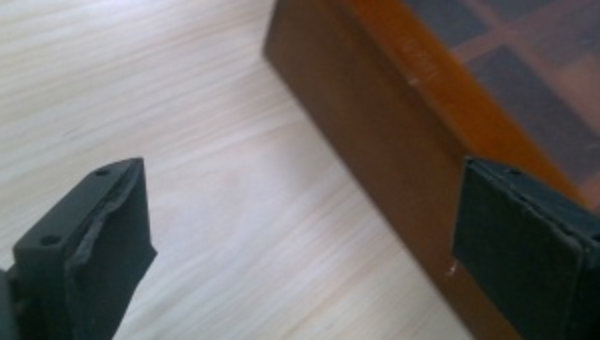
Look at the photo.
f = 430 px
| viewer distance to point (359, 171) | 7.3 inches |
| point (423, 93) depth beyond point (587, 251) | 3.2 inches |
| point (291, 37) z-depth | 7.4 inches |
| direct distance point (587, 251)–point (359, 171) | 4.8 inches |
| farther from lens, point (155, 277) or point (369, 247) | Point (369, 247) |
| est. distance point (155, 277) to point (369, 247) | 3.3 inches |
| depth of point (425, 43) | 6.2 inches |
